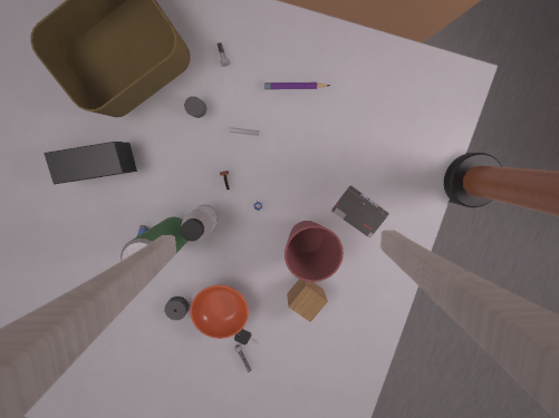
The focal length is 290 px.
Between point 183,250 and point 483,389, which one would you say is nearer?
point 183,250

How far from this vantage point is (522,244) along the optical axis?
4.509ft

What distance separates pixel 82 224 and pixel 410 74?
58.5 centimetres

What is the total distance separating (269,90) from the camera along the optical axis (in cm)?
45.7

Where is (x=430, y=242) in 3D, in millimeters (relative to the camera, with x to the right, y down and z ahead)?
(264, 59, 511)

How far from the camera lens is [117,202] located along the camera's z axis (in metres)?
0.483

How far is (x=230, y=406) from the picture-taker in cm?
56.2

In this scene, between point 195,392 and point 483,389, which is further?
point 483,389

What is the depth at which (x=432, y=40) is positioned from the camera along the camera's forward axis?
1196 millimetres

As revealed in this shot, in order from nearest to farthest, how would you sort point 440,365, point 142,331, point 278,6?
point 278,6 → point 142,331 → point 440,365

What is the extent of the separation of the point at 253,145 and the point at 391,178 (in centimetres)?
23.5

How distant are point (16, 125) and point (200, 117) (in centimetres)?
28.5

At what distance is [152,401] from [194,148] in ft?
1.586

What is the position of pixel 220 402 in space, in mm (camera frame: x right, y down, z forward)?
(-114, 373, 560)

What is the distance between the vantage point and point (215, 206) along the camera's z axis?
1.603 ft

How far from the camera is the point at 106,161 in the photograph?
1.390 feet

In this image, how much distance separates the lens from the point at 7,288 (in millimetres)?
505

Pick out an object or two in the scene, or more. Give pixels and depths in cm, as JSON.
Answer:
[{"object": "cylinder", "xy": [195, 107], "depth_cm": 43.4}, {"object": "card", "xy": [359, 212], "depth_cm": 49.7}, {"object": "cup", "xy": [312, 252], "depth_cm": 50.1}, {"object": "cube", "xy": [306, 299], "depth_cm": 47.4}, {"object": "pen", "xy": [294, 85], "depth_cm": 44.7}, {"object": "bottle", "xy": [199, 223], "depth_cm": 40.2}]
